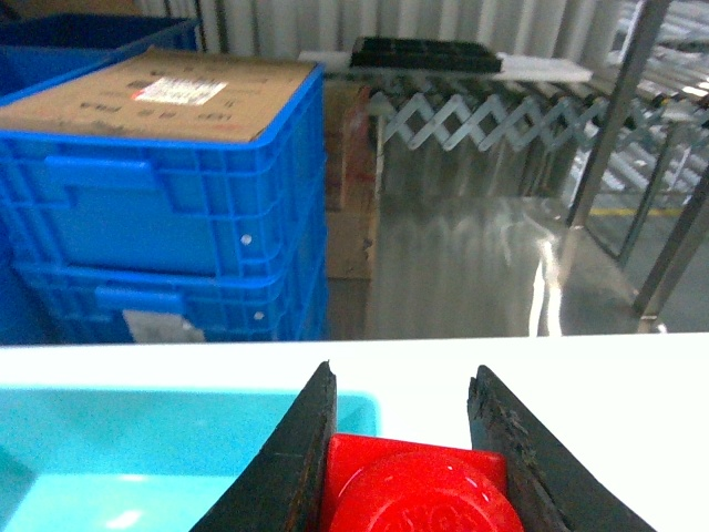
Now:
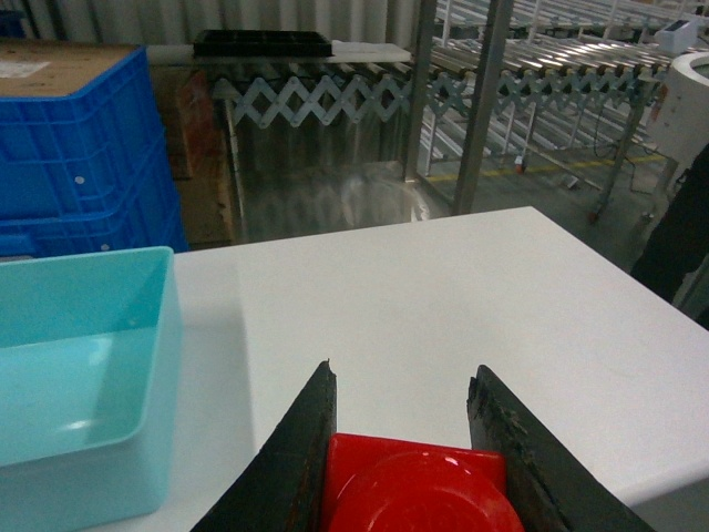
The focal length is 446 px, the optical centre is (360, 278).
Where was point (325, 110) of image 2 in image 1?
[484, 133]
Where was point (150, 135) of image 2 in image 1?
[314, 168]
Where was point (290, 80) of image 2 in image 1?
[452, 98]
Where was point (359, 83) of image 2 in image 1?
[530, 107]
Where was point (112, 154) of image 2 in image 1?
[283, 205]
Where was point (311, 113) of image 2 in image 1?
[468, 136]
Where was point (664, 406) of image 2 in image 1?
out of view
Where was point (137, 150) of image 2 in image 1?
[303, 189]
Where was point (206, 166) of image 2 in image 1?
[357, 196]
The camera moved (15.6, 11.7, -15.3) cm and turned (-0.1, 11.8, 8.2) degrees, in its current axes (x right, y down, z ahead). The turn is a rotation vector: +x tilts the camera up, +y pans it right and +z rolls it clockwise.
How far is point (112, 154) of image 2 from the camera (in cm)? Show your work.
Same point in image 1: (283, 205)
Lens distortion: small
Without the rotation = (283, 205) rotated by (0.1, -11.8, -8.2) degrees = (173, 219)
Disparity in y = 219 − 154 = 65 px
Pixels from centre = 219 − 278 = -59 px
Depth = (focal length × move down − pixels from centre × move ahead) / disparity = (446 × 11.7 − (-59) × (-15.3)) / 65 = (5218.2 − 902.7) / 65 = 4315.5 / 65 = 66.4 cm
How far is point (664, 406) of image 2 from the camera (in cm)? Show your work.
Same point in image 1: out of view, so can't triangulate
Estimated depth ≈ 46.0 cm
